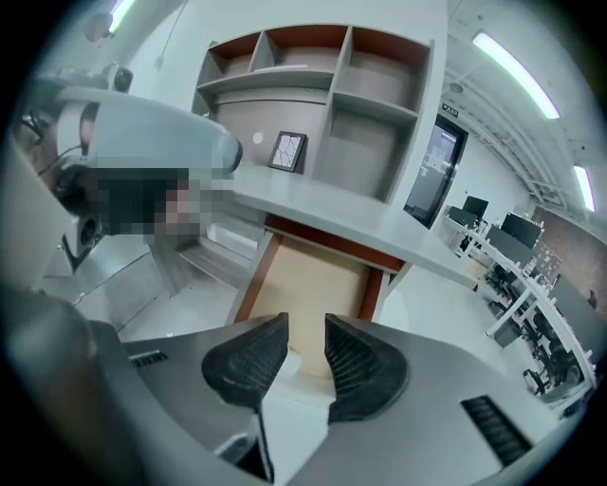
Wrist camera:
What's the distance to the tan-bottomed wooden drawer seen at x=318, y=286 from the camera position (inches)? Roughly 9.5 inches.
Where along the depth axis is the spot at x=180, y=312, counting from the camera (inches)? Roughly 23.3 inches.
Say how far the spot at x=339, y=345 is from the tan-bottomed wooden drawer seen at x=318, y=286. (Unit: inches) Roughly 6.1 inches.
The spot at x=295, y=263 or the spot at x=339, y=345, farther from camera? The spot at x=295, y=263.
What distance separates the spot at x=245, y=284 from the spot at x=180, y=312 (inches)? Roughly 31.4 inches.
Which one is deeper in the image, the spot at x=336, y=164 or the spot at x=279, y=224? The spot at x=336, y=164.
Estimate how far from the lens the spot at x=245, y=284 is. (Unit: inches) Roughly 7.4 inches.
What is the distance between the camera and the spot at x=285, y=265 (inches)? Roughly 9.9 inches.
